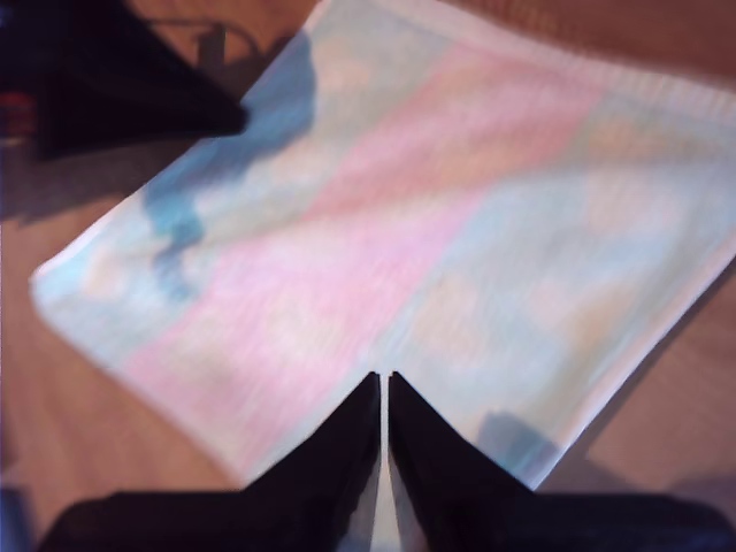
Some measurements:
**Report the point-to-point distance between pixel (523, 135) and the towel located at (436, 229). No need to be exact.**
6 cm.

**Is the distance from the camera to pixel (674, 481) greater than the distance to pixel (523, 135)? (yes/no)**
No.

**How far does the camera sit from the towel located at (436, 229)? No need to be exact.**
23 cm.

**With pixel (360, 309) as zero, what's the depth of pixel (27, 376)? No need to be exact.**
4 cm.

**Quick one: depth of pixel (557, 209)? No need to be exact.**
21 cm.

